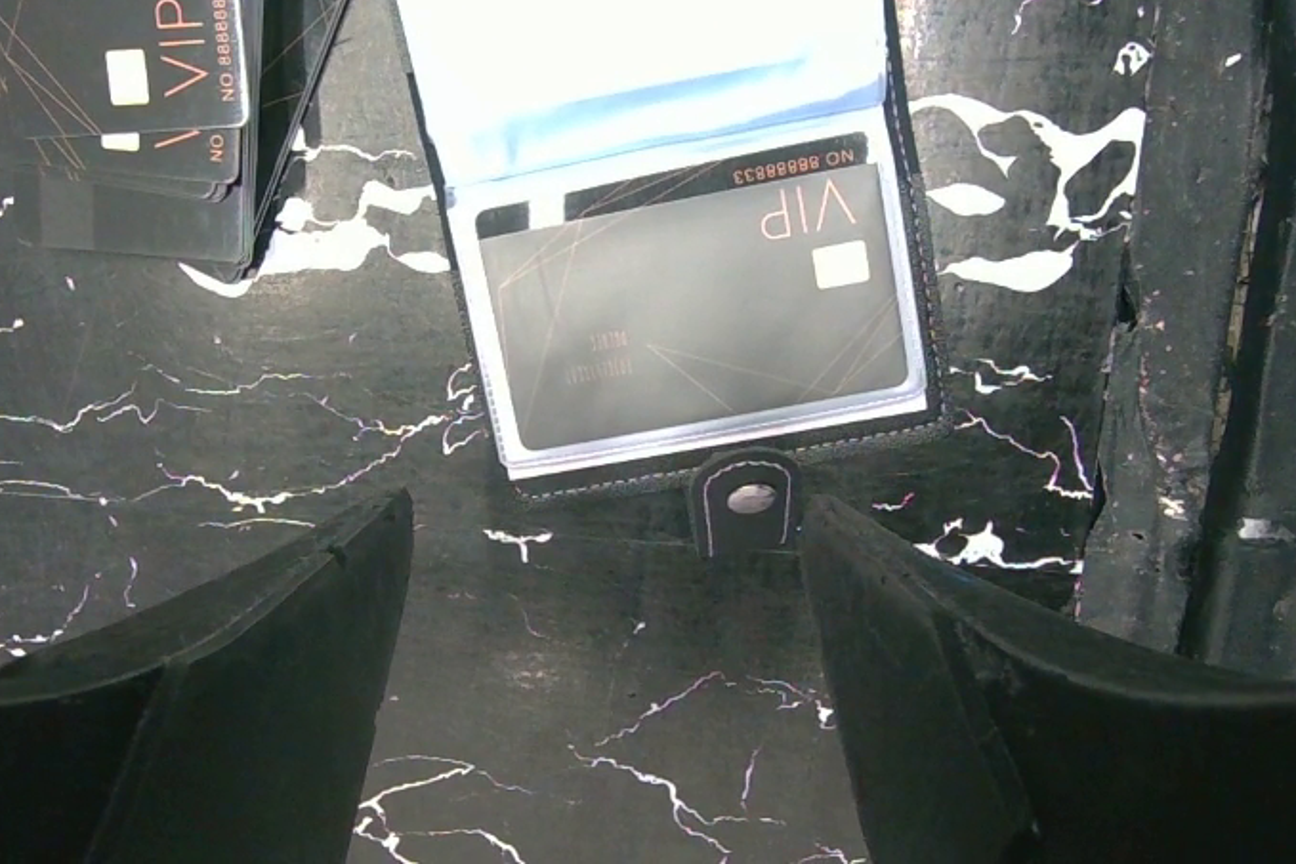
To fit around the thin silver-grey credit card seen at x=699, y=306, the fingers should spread 5.3cm.
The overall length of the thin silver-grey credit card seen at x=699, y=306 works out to 8.5cm.
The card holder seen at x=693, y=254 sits 17.5cm from the camera.
